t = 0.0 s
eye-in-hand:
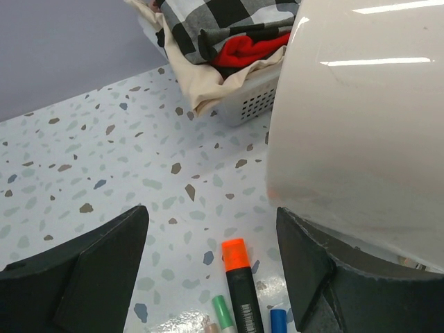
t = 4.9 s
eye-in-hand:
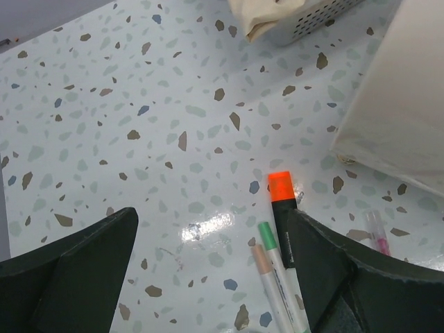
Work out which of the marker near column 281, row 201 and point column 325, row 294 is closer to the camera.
point column 325, row 294
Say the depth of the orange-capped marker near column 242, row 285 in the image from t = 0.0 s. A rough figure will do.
~27 centimetres
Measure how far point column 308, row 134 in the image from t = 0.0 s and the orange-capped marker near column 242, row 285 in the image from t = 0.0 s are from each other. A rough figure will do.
~18 centimetres
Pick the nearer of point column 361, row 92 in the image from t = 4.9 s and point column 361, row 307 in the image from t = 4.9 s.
point column 361, row 307 in the image from t = 4.9 s
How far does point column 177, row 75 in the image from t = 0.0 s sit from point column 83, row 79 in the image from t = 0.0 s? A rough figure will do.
~29 centimetres
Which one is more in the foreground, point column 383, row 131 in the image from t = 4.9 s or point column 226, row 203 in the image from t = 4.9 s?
point column 383, row 131 in the image from t = 4.9 s
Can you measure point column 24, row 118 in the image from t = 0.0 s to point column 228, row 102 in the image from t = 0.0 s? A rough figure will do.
~39 centimetres
